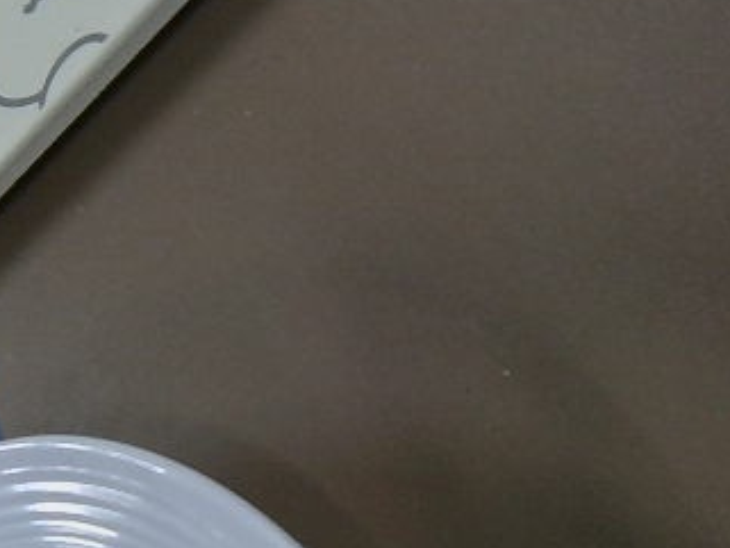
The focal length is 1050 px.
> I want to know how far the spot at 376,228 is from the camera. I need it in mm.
Roughly 208 millimeters from the viewpoint.
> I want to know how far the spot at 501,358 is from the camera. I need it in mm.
Roughly 190 millimeters from the viewpoint.
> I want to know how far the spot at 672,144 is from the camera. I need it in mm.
Roughly 178 millimeters from the viewpoint.
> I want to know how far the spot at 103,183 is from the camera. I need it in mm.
Roughly 249 millimeters from the viewpoint.
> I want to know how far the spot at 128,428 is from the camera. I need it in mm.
Roughly 237 millimeters from the viewpoint.
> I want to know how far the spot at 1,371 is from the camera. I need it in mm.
Roughly 262 millimeters from the viewpoint.
